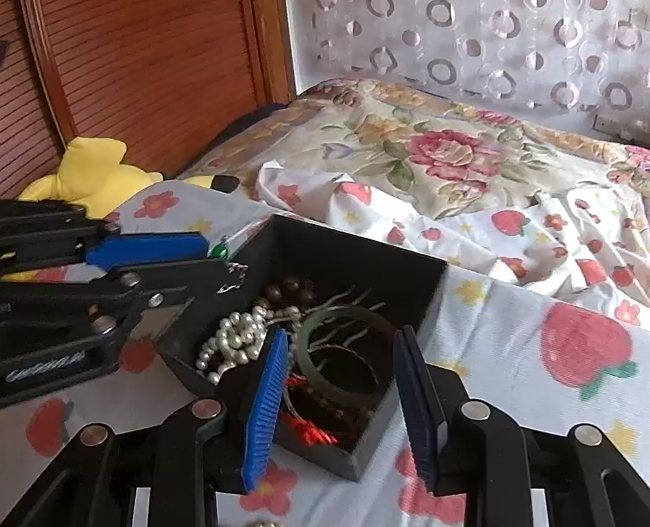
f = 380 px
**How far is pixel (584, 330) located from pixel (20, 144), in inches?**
around 39.0 inches

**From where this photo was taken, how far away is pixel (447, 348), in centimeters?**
around 23.6 centimeters

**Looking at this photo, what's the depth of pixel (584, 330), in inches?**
around 8.8 inches

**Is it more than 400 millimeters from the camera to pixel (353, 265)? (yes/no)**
no

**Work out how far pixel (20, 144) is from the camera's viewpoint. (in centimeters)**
around 60.9 centimeters

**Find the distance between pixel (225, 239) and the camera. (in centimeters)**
around 34.0 centimeters

